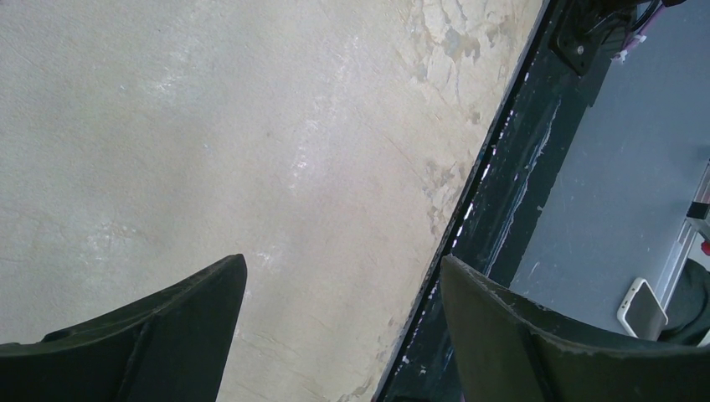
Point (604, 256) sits 20.9 in from the camera.
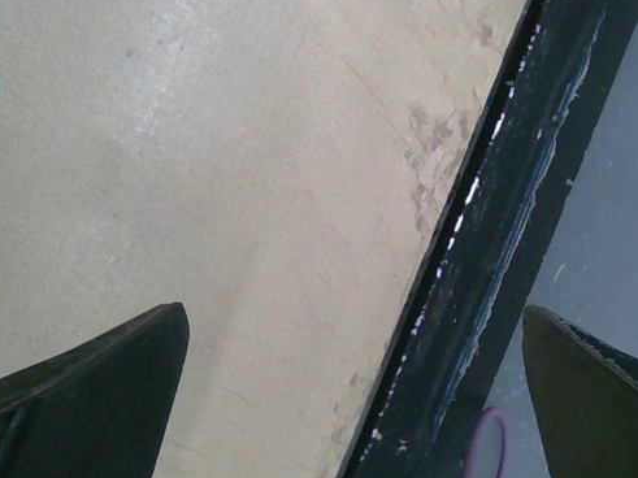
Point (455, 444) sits 16.2 in from the camera.
